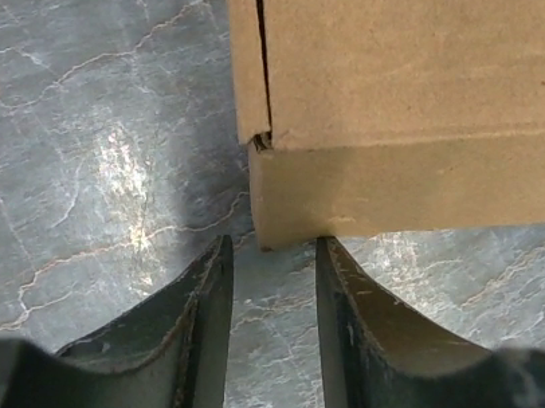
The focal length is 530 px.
(1) Report the depth value at the point at (x=12, y=129).
Solution: 145mm.
(2) How far away does the point at (x=348, y=259) sit from the point where this was shot?
Solution: 126mm.
(3) Find a plain brown cardboard box. Give the pixel, then the depth in mm. Write none for anything that's not in the picture.
Solution: (x=474, y=35), 95mm
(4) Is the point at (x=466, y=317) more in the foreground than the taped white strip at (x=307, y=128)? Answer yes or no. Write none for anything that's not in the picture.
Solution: none
